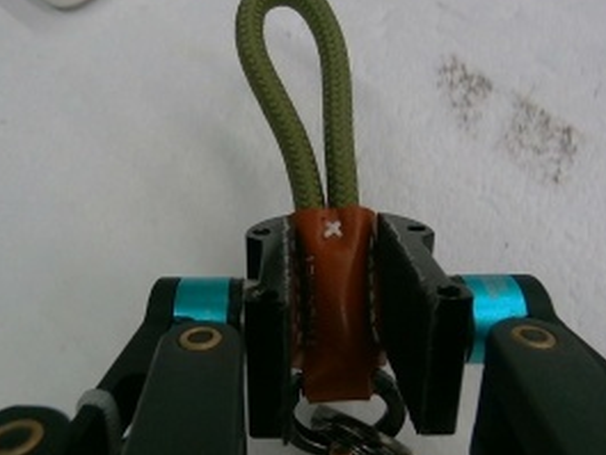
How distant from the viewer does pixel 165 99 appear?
16.5 cm

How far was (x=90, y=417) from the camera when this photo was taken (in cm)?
6.0

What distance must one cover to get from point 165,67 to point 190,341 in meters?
0.13

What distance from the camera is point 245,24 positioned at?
0.375ft

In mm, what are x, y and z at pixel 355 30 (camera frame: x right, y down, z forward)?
(18, -68, 174)

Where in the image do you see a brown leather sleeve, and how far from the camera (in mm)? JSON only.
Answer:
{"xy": [325, 298], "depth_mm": 100}

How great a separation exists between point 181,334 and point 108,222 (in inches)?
3.60

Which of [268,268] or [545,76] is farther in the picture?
[545,76]

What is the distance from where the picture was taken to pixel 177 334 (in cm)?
7.0

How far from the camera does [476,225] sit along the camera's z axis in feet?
0.48

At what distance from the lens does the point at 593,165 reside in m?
0.15

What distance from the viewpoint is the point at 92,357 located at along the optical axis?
0.440 ft

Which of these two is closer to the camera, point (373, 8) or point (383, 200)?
point (383, 200)

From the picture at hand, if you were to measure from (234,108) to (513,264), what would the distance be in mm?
98

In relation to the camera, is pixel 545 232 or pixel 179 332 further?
pixel 545 232

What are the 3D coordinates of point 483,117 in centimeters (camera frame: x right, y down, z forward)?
(5.7, -3.4, 15.9)

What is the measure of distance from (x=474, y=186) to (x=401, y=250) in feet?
0.23

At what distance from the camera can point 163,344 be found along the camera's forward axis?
0.221 feet
